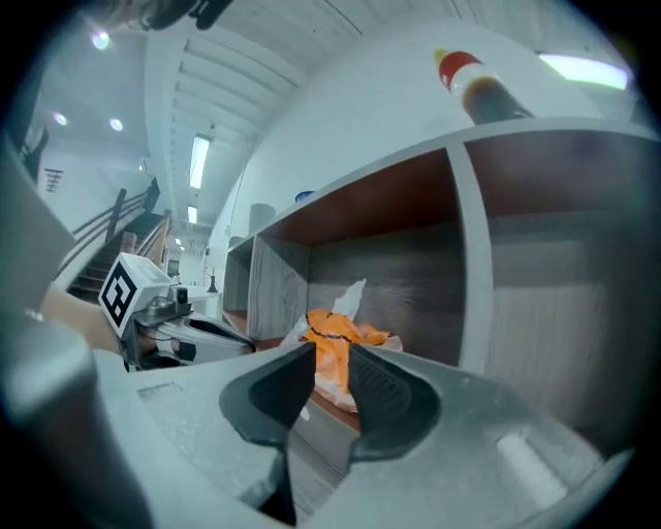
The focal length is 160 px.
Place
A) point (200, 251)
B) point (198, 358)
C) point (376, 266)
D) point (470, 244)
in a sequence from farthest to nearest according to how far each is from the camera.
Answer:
point (200, 251) → point (376, 266) → point (198, 358) → point (470, 244)

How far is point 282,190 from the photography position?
566 millimetres

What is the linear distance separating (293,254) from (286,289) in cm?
7.7

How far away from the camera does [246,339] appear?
0.16m

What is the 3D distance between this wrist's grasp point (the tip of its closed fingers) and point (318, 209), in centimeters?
14.0

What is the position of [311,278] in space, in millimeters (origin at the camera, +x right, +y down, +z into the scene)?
(-47, 30, 351)

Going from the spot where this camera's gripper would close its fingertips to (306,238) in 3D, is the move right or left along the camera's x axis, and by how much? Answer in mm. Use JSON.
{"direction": "left", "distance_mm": 43}

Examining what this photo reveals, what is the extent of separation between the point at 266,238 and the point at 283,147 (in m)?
0.70

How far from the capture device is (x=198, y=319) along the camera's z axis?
0.503ft

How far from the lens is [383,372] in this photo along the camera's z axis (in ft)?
0.22

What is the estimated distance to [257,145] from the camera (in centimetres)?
126.3

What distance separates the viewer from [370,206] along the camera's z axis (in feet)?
0.53

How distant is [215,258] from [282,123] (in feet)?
3.68

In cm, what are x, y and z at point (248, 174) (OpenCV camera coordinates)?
(-76.5, -83.4, 120.8)

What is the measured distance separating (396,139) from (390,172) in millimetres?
227

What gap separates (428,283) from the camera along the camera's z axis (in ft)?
0.60

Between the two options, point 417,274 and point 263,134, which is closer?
point 417,274

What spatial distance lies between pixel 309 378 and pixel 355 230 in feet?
0.67

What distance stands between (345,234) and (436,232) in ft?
0.46

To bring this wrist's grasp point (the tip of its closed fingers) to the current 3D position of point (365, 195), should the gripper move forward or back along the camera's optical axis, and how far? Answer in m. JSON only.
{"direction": "forward", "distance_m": 0.037}

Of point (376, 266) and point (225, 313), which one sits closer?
point (376, 266)

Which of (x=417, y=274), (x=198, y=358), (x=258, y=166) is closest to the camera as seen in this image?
(x=198, y=358)

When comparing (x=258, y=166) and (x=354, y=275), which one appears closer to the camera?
(x=354, y=275)

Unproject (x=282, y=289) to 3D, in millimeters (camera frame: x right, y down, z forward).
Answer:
(-102, 50, 310)

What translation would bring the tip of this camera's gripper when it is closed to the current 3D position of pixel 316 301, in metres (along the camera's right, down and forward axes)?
(-0.026, 0.024, 0.222)

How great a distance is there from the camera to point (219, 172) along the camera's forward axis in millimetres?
1988

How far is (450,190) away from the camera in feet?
0.36
